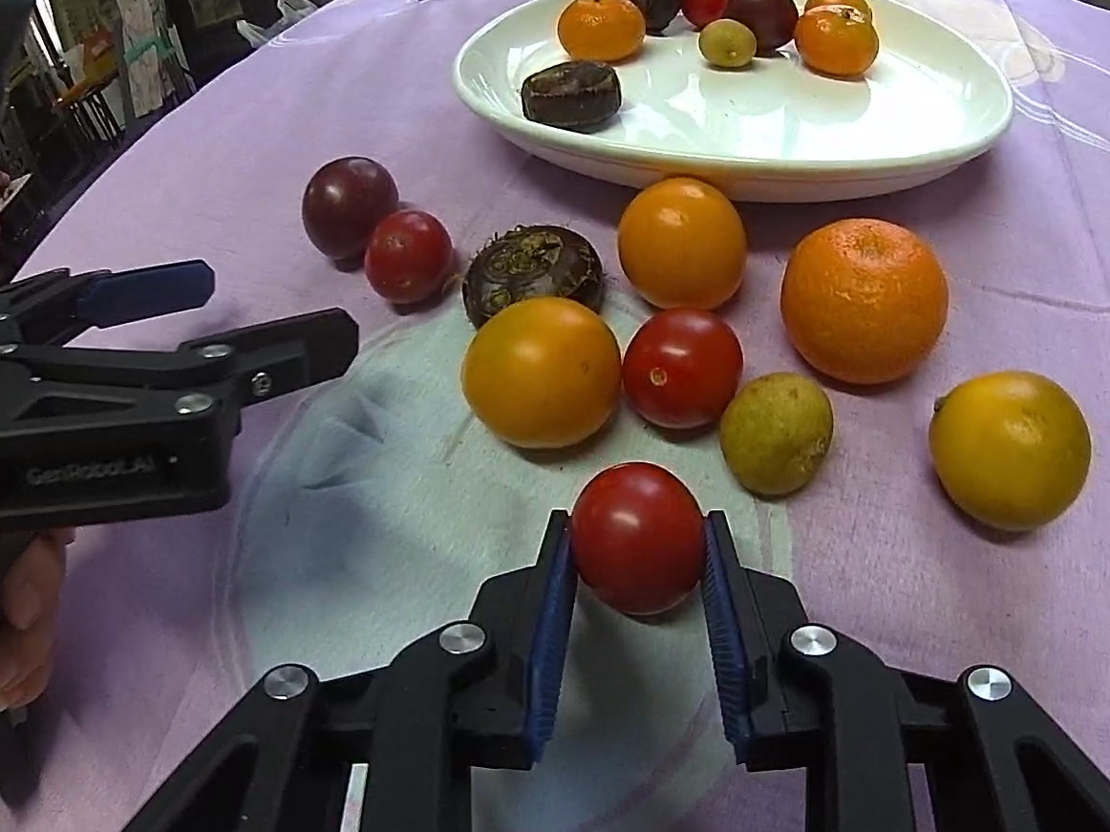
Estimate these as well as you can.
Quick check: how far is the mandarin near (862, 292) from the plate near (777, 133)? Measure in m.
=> They're about 0.119 meters apart.
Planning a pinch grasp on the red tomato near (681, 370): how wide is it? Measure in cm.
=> The red tomato near (681, 370): about 2.8 centimeters.
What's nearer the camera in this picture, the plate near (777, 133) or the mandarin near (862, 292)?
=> I'd say the mandarin.
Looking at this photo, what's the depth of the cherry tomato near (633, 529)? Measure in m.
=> About 0.105 meters from the camera.
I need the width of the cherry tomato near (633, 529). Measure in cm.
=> 2.5 centimeters, roughly.
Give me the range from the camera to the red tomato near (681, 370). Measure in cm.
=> About 13.5 centimeters.
